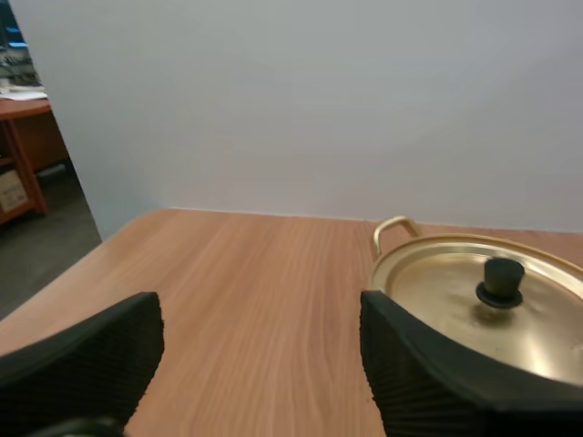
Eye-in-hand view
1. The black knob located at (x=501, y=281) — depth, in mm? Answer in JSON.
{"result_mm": 218}
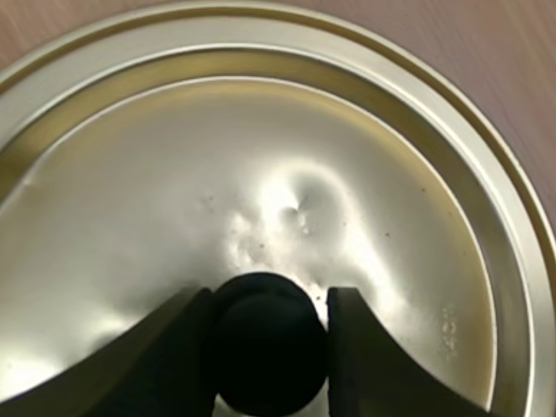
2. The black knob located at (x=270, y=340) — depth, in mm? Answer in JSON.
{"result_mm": 119}
